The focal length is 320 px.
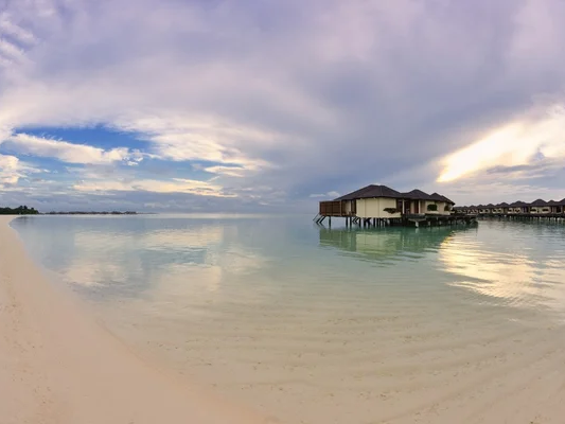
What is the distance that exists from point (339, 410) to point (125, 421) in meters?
2.24

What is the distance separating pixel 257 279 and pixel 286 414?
7.34 metres

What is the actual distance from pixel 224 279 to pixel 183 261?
484 cm

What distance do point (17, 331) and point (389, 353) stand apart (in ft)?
21.5

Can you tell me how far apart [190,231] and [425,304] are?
109ft

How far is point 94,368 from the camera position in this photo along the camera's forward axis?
4.55 m

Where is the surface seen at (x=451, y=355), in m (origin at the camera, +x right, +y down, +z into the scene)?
(2.59, 2.21, 4.73)

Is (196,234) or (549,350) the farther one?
(196,234)

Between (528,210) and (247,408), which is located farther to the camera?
(528,210)

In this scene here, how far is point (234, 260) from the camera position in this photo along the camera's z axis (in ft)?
49.6

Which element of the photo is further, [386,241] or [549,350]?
[386,241]

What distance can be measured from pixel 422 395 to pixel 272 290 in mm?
5705

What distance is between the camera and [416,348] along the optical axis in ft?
16.5

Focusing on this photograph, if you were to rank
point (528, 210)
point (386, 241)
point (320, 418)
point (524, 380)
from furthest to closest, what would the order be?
point (528, 210), point (386, 241), point (524, 380), point (320, 418)

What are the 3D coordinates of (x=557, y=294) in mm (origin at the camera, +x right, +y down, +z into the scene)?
(7503, 2252, 8290)

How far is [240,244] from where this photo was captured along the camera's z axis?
2277 centimetres

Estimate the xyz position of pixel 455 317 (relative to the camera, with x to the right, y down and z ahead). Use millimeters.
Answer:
(3635, 2222, 6468)

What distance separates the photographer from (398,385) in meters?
3.91

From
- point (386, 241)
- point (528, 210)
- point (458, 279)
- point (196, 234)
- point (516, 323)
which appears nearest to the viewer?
point (516, 323)

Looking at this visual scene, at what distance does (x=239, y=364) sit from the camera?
4682mm

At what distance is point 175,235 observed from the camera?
3089 centimetres

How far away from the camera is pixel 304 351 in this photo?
5.02m

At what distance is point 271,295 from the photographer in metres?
8.58
